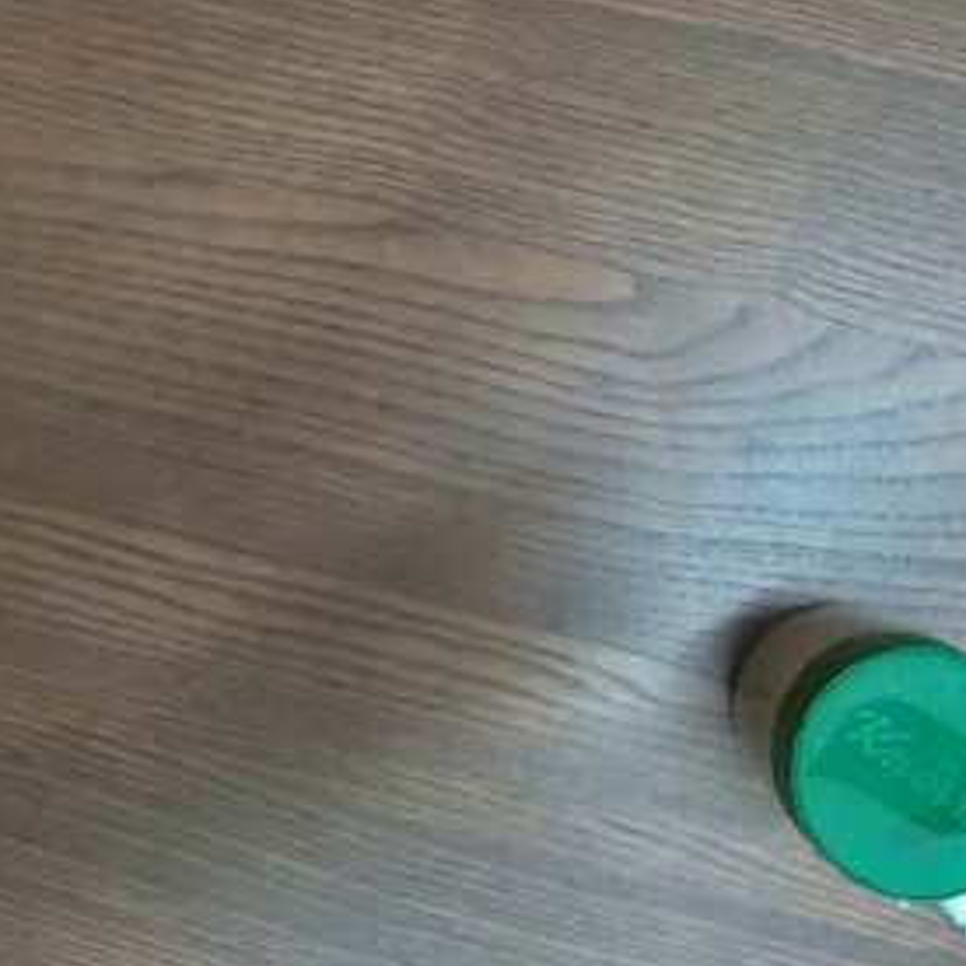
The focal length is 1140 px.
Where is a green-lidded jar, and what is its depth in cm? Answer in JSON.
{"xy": [883, 722], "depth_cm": 29.2}
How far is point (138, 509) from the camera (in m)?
0.39
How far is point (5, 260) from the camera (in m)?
0.39
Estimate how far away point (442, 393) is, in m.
0.38
